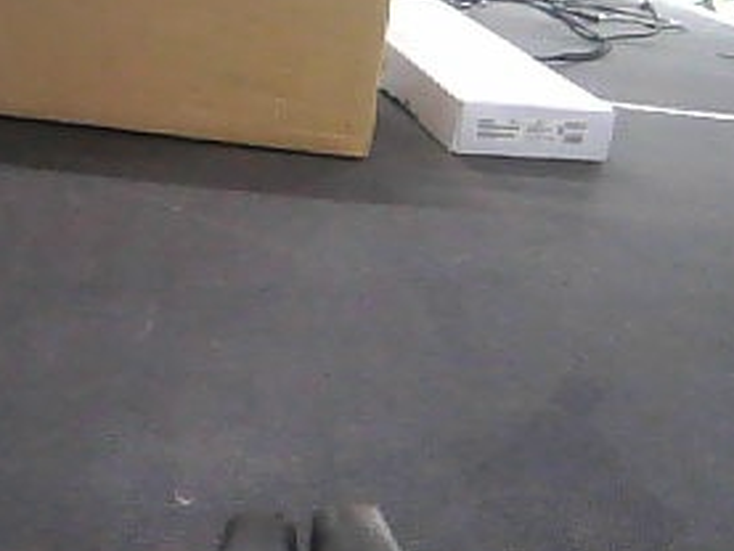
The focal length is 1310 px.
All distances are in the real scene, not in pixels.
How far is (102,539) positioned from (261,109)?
1.871 ft

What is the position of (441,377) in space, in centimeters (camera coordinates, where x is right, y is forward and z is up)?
(3.6, 63.3, -4.9)

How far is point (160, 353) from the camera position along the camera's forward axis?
24.07 inches

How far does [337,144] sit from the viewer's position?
1.00 meters

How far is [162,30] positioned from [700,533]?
1.925ft

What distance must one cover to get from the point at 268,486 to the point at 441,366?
15.9 centimetres

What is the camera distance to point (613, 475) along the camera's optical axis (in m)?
0.56

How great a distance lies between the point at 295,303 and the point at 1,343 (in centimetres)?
16.7

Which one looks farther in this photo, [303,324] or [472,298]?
[472,298]

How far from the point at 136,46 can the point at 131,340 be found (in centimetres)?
39.2

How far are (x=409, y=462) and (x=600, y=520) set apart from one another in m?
0.08

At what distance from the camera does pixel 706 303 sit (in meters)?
0.79

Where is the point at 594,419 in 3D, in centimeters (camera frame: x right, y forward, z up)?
(10.5, 60.9, -6.7)

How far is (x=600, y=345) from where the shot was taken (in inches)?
27.56

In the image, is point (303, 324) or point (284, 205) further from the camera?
point (284, 205)

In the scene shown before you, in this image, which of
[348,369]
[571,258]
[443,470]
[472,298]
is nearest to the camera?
[443,470]

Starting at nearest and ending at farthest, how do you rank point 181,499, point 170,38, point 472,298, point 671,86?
1. point 181,499
2. point 472,298
3. point 170,38
4. point 671,86

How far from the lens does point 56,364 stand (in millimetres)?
586

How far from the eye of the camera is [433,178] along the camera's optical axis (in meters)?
0.98

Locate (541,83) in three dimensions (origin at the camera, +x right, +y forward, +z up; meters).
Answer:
(0.154, 1.157, 0.169)

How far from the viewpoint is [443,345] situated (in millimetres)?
671

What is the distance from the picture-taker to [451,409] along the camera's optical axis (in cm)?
59.7
